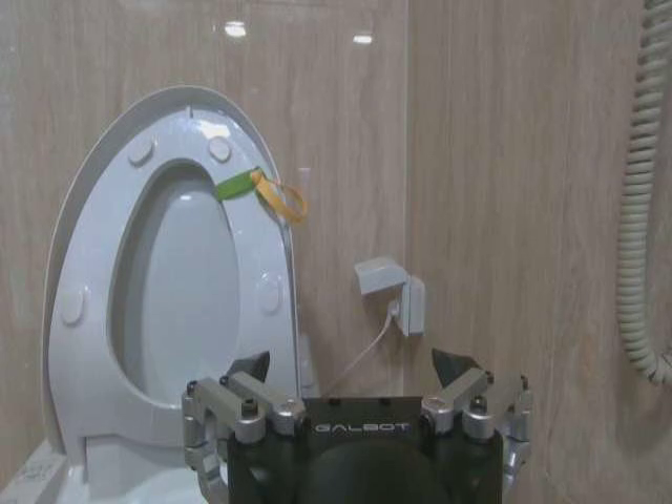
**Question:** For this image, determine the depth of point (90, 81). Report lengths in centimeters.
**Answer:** Roughly 76.3 centimeters.

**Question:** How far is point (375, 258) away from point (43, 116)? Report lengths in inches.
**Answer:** Straight line: 31.5 inches.

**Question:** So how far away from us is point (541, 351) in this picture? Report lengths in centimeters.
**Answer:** Depth: 40.7 centimeters.

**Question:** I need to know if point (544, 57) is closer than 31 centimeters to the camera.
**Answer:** No

